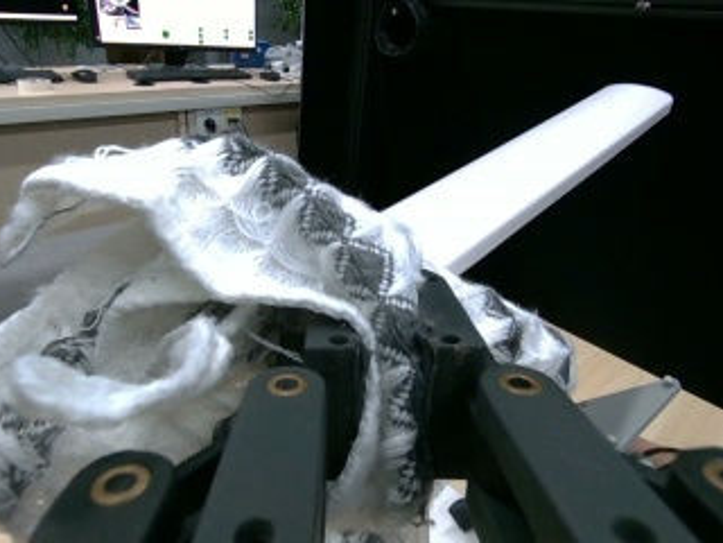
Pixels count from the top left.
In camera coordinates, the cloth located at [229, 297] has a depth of 8.5 centimeters.
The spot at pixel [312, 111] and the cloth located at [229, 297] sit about 159.8 centimeters from each other.
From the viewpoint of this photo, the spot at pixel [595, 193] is 122.3 centimeters away.
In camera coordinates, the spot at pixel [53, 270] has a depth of 198.9 centimeters.
